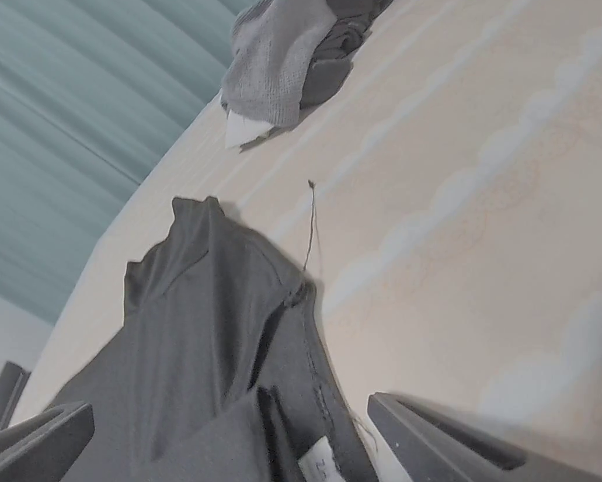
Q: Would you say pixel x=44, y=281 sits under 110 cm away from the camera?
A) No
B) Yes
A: A
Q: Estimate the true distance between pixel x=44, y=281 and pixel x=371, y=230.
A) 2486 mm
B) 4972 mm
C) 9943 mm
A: A
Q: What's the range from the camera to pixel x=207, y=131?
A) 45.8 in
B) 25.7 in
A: B
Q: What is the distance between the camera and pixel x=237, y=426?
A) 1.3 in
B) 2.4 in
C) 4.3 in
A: C
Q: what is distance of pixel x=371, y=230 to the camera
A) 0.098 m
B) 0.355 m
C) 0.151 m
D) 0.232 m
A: C
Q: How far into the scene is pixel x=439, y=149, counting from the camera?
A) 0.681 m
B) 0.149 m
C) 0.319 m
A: B
